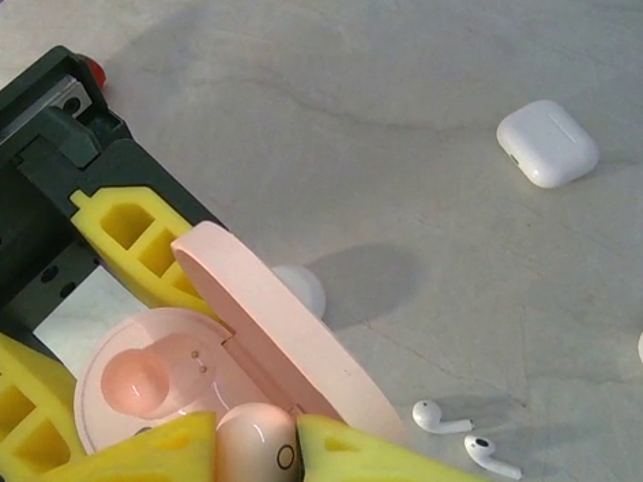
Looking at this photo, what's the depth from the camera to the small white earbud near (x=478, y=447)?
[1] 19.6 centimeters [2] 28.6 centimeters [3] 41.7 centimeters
2
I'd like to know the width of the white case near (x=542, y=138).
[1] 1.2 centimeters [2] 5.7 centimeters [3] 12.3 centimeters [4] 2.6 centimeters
2
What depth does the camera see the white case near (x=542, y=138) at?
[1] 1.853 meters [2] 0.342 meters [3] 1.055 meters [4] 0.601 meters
2
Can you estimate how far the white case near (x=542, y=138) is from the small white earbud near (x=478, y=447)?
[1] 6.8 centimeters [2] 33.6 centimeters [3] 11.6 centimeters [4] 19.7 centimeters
4
